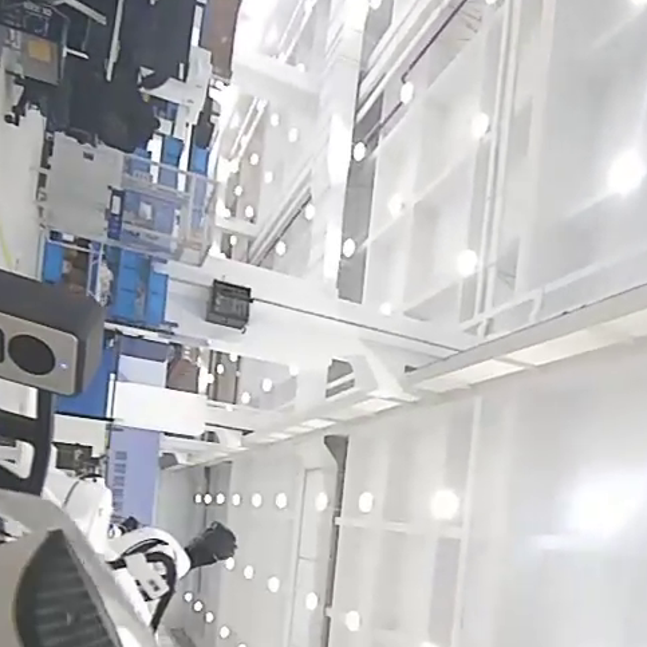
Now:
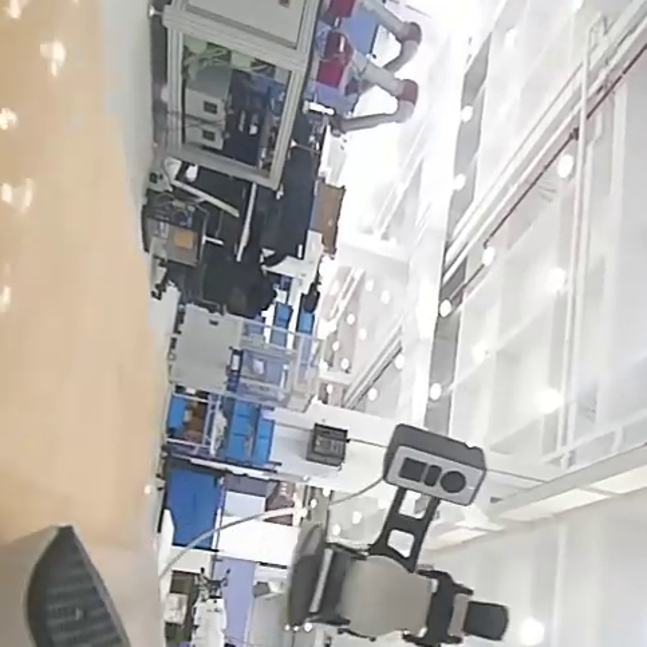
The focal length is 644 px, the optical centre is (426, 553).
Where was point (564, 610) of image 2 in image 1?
[477, 481]
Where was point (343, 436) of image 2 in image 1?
[246, 294]
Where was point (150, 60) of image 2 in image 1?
out of view
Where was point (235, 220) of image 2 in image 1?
[101, 29]
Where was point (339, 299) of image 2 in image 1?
[240, 134]
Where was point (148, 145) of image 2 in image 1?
out of view
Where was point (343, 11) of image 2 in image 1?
out of view
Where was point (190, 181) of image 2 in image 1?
out of view
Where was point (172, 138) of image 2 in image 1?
out of view
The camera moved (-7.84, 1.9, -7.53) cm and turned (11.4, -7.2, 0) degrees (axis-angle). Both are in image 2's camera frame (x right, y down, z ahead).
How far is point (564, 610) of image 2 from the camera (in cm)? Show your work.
Match in image 1: (477, 481)
Lens distortion: small
Without the rotation = (477, 481) rotated by (-11.4, 7.2, 0) degrees = (560, 610)
Parallax in x = 560 - 564 = -4 px, too small to triangulate
Depth ≈ 793.0 cm
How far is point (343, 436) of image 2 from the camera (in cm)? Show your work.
Match in image 1: (246, 294)
Lens distortion: small
Without the rotation = (246, 294) rotated by (-11.4, 7.2, 0) degrees = (338, 438)
Parallax in x = 338 - 343 = -5 px, too small to triangulate
Depth ≈ 794.0 cm
